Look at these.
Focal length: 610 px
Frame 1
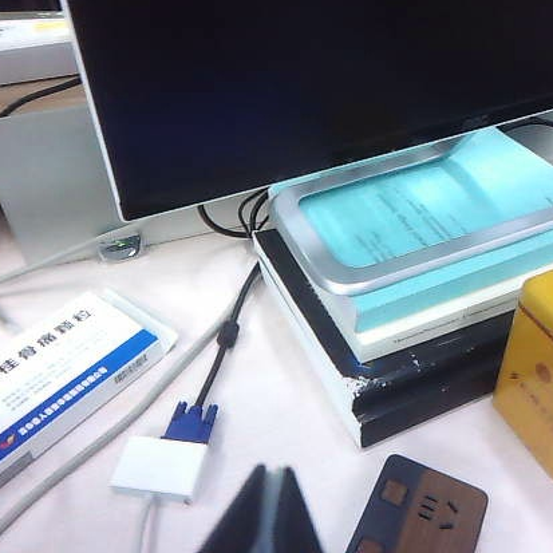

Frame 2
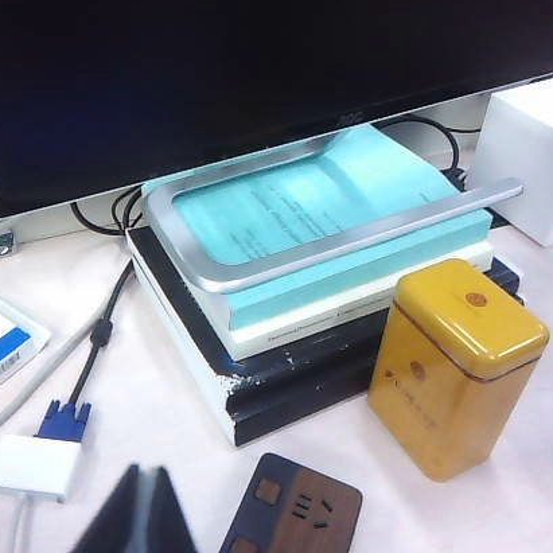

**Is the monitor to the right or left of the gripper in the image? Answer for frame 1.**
right

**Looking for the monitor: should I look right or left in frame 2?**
left

